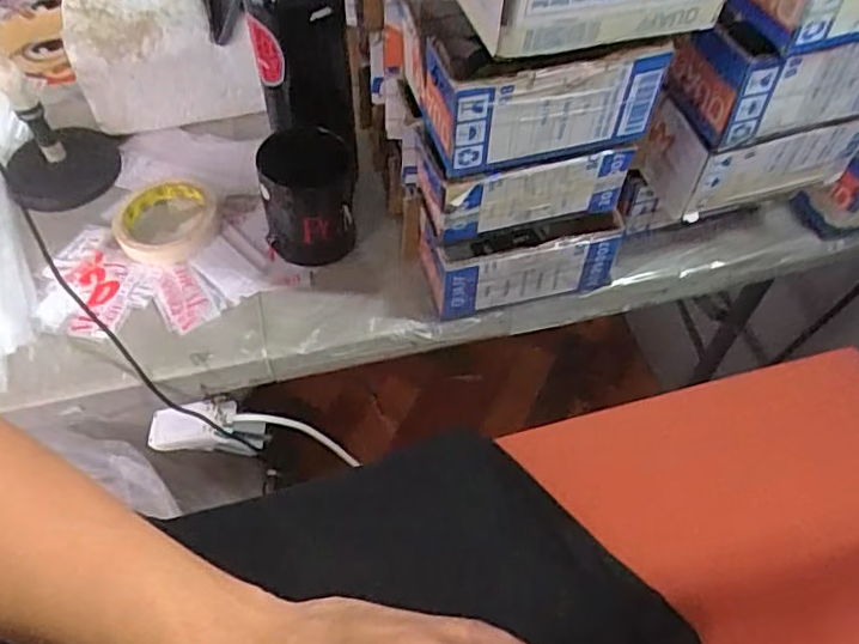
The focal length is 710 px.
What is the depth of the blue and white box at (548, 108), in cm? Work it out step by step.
Endpoints: (421, 108), (652, 111)
Physical size ≈ 15.5 cm
Size in pixels = sqrt((652 - 421)^2 + (111 - 108)^2) = 231 px
Depth = focal length * physical size / size in pixels = 710 * 15.5 / 231 = 47.6 cm
